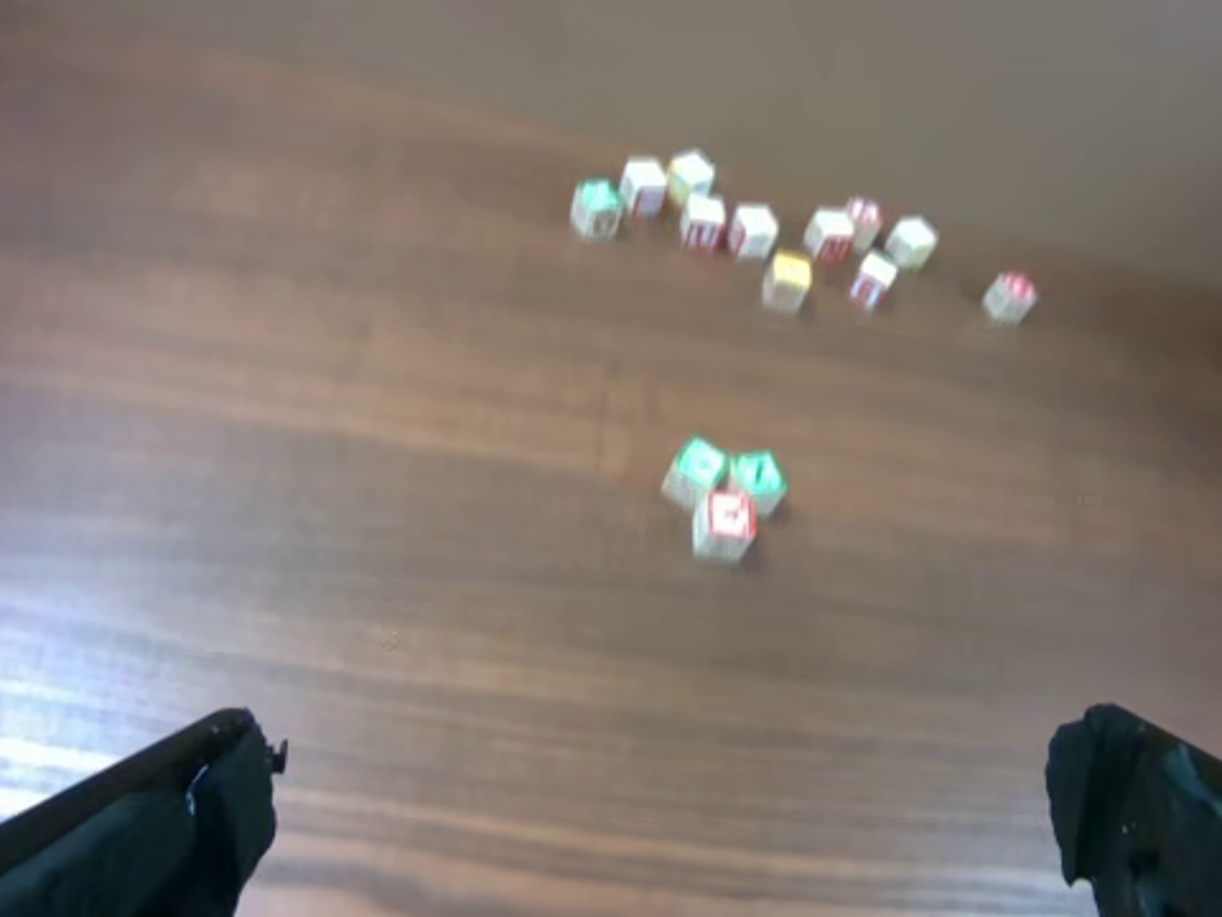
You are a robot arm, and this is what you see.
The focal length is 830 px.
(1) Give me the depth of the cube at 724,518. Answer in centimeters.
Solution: approx. 50.5 centimeters
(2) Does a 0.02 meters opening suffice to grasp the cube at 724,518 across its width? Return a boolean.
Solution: false
